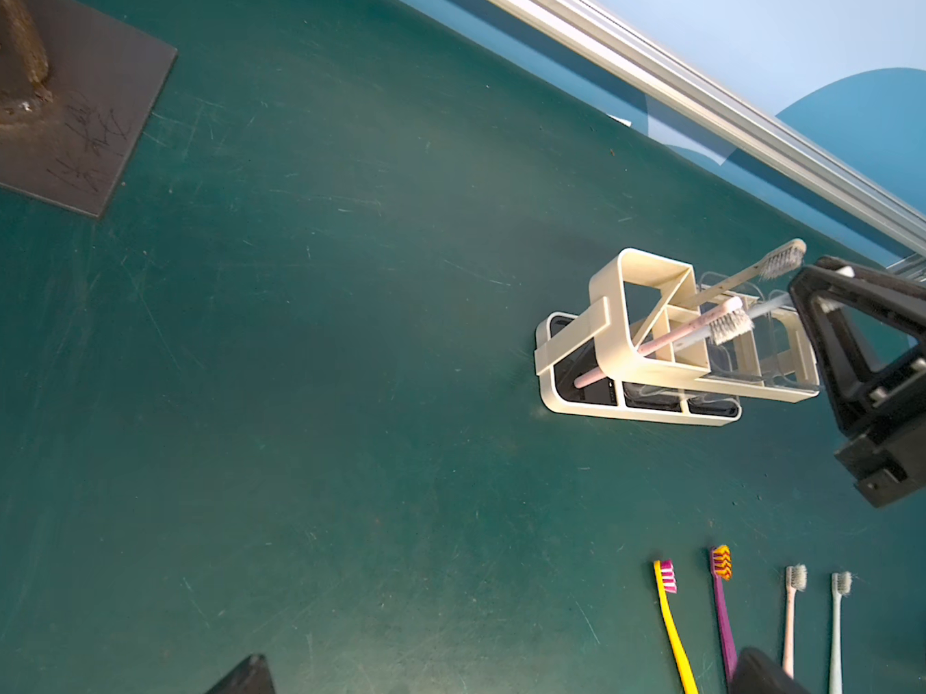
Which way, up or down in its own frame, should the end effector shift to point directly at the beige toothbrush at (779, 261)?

up

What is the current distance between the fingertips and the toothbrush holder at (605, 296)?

roughly 25.8 cm

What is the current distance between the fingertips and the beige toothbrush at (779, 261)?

roughly 26.4 cm

